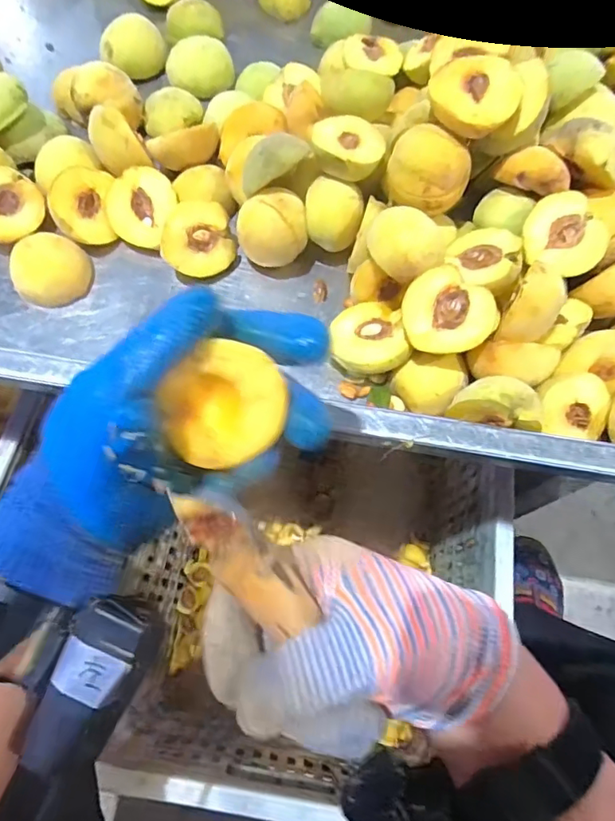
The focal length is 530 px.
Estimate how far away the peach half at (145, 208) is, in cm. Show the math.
Endpoints: (142, 166), (142, 250)
True span ≈ 7.0 cm
Apparent span = 250 - 166 = 84 px
Depth = focal length · true span / apparent span = 530 · 7.0 / 84 = 44.2 cm
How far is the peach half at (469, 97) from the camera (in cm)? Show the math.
Endpoints: (428, 94), (522, 94)
True span ≈ 6.7 cm
Apparent span = 522 - 428 = 94 px
Depth = focal length · true span / apparent span = 530 · 6.7 / 94 = 37.8 cm
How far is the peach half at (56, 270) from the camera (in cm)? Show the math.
Endpoints: (9, 271), (94, 271)
True span ≈ 6.7 cm
Apparent span = 94 - 9 = 85 px
Depth = focal length · true span / apparent span = 530 · 6.7 / 85 = 41.8 cm
